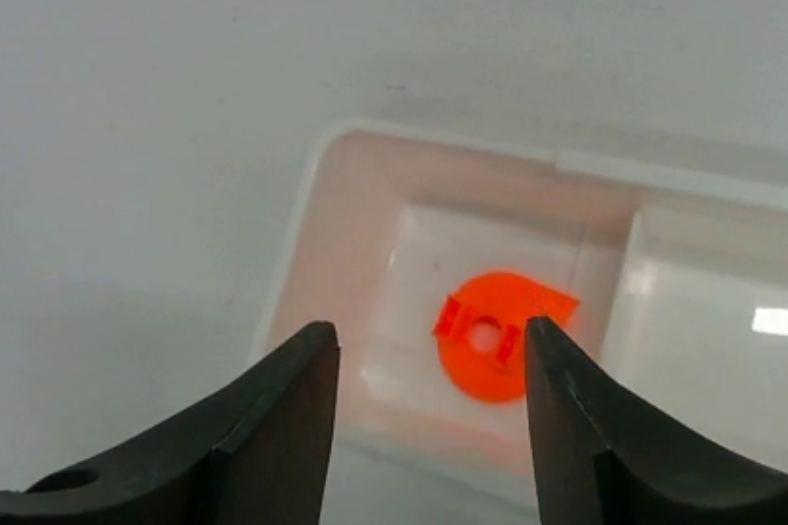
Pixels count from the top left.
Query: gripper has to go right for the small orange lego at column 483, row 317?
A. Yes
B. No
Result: A
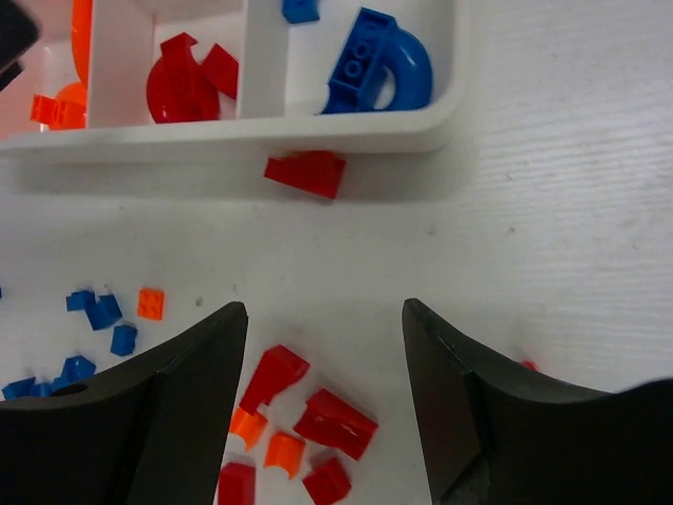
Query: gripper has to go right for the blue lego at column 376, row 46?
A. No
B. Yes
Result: B
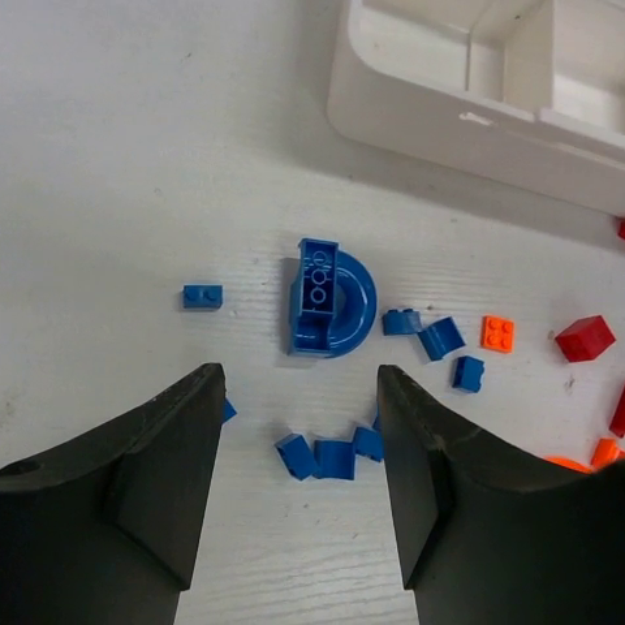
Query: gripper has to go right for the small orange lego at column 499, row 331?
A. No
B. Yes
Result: B
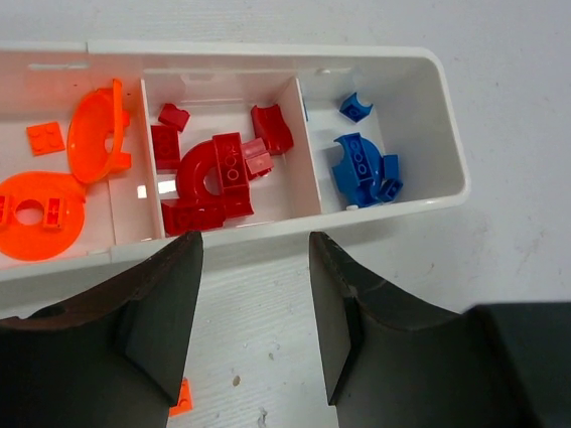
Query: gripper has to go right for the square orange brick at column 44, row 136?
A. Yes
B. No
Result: B
